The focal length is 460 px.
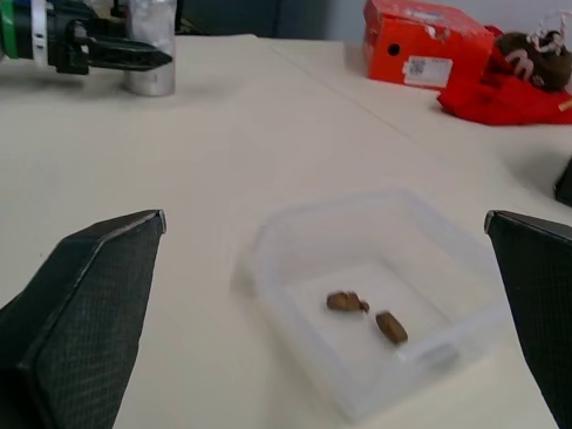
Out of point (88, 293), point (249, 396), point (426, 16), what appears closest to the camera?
point (88, 293)

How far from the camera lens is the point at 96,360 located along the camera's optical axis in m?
0.069

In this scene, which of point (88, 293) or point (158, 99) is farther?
point (158, 99)

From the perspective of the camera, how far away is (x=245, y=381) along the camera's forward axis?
0.686 feet

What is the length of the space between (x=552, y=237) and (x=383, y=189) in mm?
309

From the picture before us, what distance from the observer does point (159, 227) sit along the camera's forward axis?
0.098 metres

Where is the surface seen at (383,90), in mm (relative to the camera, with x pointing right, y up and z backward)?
(132, 168, -617)

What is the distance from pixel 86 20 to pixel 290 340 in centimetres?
34.7

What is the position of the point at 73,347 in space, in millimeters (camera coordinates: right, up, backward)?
(-29, -18, -63)

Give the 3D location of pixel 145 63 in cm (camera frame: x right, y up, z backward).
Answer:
(-13.1, 14.2, -43.2)

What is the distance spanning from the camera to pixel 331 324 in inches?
9.65

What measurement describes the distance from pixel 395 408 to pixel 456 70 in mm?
556

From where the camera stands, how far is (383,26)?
2.011 ft

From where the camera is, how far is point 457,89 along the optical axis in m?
0.583

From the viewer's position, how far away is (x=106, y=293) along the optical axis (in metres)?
0.073

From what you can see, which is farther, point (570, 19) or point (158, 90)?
point (570, 19)

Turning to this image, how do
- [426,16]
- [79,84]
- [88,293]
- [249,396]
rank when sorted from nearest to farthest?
[88,293]
[249,396]
[79,84]
[426,16]

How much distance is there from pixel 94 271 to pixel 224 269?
200 millimetres

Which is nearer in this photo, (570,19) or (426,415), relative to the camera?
(426,415)

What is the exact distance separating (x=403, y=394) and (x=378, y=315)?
47 millimetres

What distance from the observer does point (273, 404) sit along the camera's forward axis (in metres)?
0.201

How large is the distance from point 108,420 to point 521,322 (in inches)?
2.92

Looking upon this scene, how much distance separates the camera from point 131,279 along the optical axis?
84 millimetres
